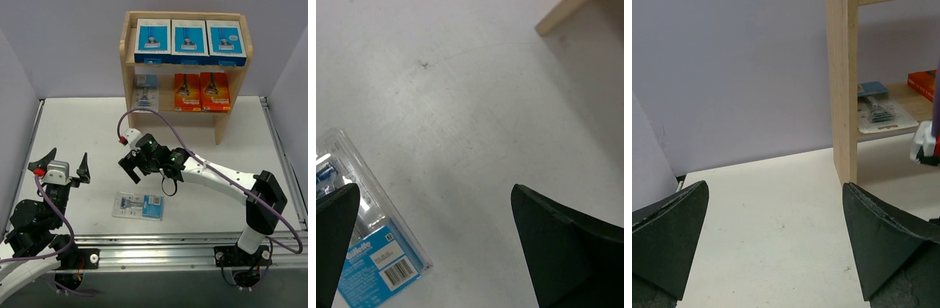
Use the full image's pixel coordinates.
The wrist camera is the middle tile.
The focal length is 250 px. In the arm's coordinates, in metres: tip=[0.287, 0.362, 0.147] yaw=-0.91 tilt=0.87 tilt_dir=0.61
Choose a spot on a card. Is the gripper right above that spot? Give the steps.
Card: at (382, 253)
Going straight down, the gripper lands at: (424, 169)
Error right in the image ~ -0.044 m
Error up in the image ~ -0.087 m
Image right, in the arm's axes = (cos(yaw), sin(yaw)) = (cos(-0.91), sin(-0.91)) = (0.614, -0.790)
Image up, in the arm's axes = (-sin(yaw), cos(yaw)) = (0.790, 0.614)
Move = error right * image right + error up * image up = -0.044 * (0.614, -0.790) + (-0.087) * (0.790, 0.614) = (-0.096, -0.019) m
Goal = tip + move = (0.287, 0.362) + (-0.096, -0.019) = (0.191, 0.343) m
Length of the move = sqrt((-0.096)**2 + (-0.019)**2) = 0.098 m
Lined up (within 0.02 m)? 0.098 >= 0.02, so no
